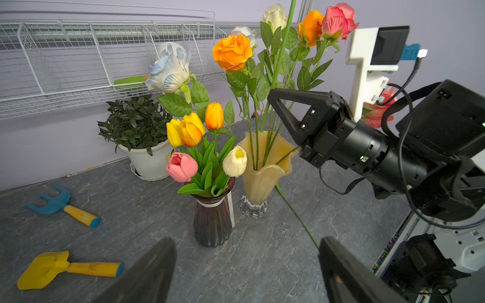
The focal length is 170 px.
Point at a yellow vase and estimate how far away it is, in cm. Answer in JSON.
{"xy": [260, 180], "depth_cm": 38.3}
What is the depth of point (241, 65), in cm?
34.3
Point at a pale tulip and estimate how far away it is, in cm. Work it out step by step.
Location: (235, 161)
Edges: (226, 174), (245, 152)
Size in pixels = sqrt((245 - 226)^2 + (174 - 152)^2) = 29 px
True size: about 4.0 cm
Distance = focal length * true size / size in pixels = 170 * 4.0 / 29 = 23.4 cm
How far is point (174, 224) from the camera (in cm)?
47.9
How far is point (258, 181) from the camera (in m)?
0.386
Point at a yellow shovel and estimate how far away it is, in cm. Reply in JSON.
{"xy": [49, 264], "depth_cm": 36.5}
